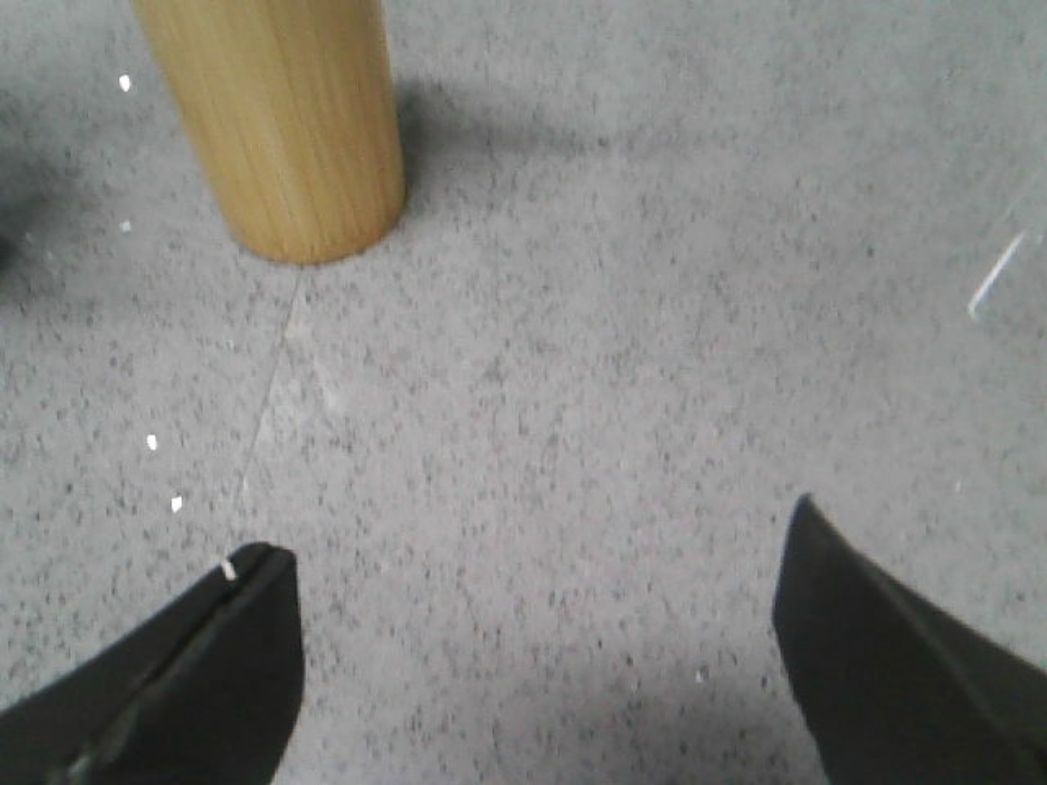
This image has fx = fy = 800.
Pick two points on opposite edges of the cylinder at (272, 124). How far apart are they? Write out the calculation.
Actual size ≈ 7.5 cm
Edges: (188, 136), (394, 109)
Size in pixels = √((394 − 188)² + (136 − 109)²) = 208 px
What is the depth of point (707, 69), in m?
0.405
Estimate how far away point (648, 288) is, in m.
0.333
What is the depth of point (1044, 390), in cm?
30.8
